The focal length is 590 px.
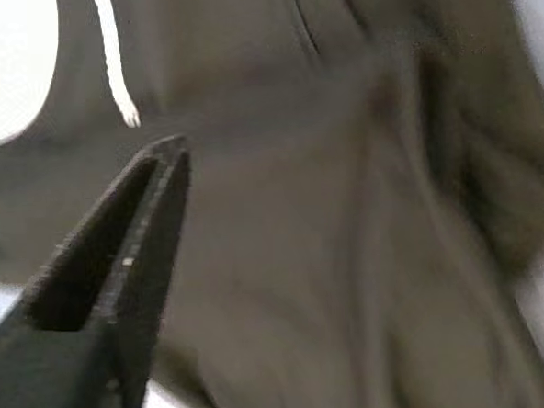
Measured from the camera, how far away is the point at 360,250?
0.198 m

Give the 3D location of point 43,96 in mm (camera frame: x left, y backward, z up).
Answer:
(89, -239, 42)

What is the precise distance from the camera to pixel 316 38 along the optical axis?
0.589 ft

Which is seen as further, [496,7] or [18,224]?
[18,224]

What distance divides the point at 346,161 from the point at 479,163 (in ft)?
0.134

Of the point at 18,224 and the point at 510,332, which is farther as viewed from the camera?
the point at 18,224

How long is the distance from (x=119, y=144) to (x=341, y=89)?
3.82 inches

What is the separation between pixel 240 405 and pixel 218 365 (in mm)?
20

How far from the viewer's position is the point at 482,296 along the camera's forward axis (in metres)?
0.185

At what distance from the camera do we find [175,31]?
19.9cm

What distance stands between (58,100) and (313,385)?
147 millimetres

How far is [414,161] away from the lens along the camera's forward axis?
0.571ft

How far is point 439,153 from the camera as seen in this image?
0.173 meters

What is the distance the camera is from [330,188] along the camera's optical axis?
195mm

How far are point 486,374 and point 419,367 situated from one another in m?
0.023

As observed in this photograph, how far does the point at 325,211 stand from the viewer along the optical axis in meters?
0.199

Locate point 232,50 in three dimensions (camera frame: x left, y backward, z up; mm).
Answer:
(13, -194, 51)

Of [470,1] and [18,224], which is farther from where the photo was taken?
[18,224]

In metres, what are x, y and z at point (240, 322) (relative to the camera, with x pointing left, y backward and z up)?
(0.012, -0.235, -0.046)

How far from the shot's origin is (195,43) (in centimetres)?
19.8

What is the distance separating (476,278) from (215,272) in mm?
98
